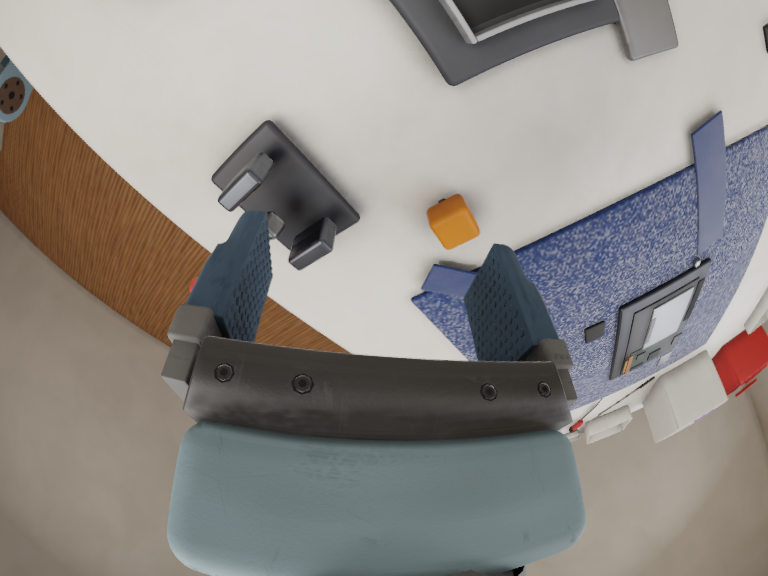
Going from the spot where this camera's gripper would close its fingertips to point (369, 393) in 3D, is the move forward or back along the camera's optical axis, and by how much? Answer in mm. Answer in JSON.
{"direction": "back", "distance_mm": 69}

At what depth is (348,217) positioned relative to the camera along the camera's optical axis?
0.631 feet

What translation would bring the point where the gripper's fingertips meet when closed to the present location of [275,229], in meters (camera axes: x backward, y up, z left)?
(-0.028, 0.020, 0.058)

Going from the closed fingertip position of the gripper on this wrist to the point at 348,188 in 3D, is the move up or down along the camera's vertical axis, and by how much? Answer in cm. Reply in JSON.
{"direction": "up", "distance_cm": 5.2}

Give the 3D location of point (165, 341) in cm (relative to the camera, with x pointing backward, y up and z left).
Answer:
(-172.3, -37.7, 154.1)

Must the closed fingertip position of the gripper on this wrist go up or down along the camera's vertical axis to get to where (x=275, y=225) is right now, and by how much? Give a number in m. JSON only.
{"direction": "up", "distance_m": 0.022}

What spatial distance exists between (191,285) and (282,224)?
6.1 centimetres

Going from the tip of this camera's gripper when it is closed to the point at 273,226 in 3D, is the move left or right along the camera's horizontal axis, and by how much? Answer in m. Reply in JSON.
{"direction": "left", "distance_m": 0.059}

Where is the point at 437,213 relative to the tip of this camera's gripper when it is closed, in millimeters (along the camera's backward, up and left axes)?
(-58, 35, -37)

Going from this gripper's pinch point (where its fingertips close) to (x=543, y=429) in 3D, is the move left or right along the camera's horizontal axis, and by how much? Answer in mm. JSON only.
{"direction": "right", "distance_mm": 43}

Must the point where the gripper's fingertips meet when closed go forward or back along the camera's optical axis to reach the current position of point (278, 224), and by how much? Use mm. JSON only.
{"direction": "forward", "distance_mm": 29}

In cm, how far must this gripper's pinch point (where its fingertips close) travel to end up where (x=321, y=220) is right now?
6.5

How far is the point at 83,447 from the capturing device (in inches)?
36.73

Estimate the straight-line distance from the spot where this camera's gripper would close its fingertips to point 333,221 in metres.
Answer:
0.08

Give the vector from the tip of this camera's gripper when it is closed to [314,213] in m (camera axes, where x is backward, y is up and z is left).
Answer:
(-0.058, 0.036, 0.043)

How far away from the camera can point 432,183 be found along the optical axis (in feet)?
0.61

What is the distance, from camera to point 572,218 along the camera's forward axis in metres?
0.20

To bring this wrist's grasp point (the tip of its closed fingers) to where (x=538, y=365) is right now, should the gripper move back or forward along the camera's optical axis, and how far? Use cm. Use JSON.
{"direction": "back", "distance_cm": 5.6}
